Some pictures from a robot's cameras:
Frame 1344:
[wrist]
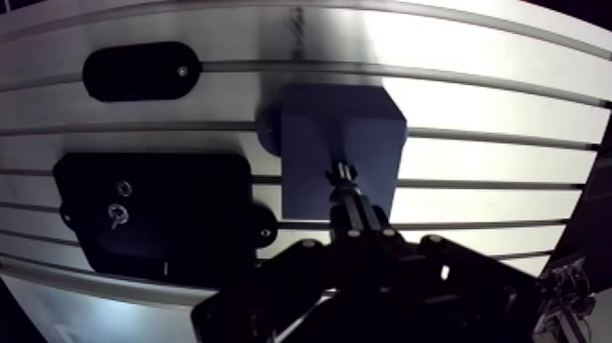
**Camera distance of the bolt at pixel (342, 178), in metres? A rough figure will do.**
0.20 m

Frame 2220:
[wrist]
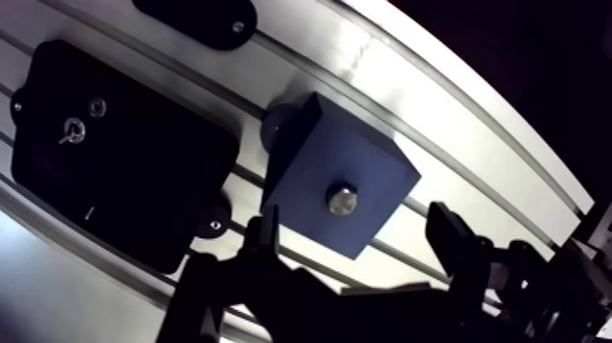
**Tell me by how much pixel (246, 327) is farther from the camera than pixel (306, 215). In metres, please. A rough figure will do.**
0.14 m

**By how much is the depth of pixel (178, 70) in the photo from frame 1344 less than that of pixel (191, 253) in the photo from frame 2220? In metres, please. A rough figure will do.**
0.08 m

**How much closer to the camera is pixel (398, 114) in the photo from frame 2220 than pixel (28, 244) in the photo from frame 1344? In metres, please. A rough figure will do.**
0.11 m

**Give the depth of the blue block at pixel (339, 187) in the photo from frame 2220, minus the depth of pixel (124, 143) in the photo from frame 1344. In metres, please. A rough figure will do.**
-0.08 m

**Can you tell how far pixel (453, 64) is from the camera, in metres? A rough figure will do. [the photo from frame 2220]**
0.24 m

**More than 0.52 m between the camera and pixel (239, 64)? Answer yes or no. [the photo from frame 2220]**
no

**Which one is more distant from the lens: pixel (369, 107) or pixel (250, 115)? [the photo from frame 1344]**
pixel (250, 115)

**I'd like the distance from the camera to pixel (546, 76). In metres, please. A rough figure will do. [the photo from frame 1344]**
0.24 m

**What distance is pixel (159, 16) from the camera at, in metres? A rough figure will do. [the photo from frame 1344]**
0.23 m

